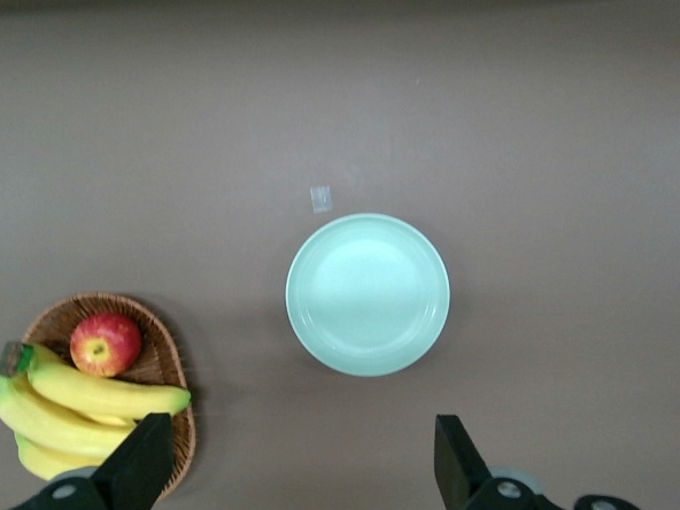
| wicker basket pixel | 169,354 |
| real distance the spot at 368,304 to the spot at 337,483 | 24.0 cm |
